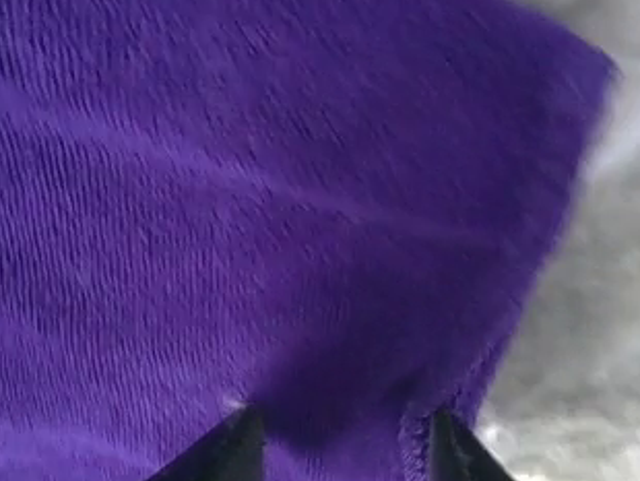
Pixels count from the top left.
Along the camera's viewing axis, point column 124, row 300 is 5.3 in out.
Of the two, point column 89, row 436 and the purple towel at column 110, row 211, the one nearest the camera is the purple towel at column 110, row 211.
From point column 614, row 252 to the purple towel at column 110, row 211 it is 2.9 in.
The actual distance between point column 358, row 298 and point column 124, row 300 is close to 1.5 in.
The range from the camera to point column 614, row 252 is 4.6 in.
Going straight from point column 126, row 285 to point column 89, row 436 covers 1.8 in.
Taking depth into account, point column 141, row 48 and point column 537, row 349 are 3.0 in apart.
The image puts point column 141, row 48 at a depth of 4.1 in.
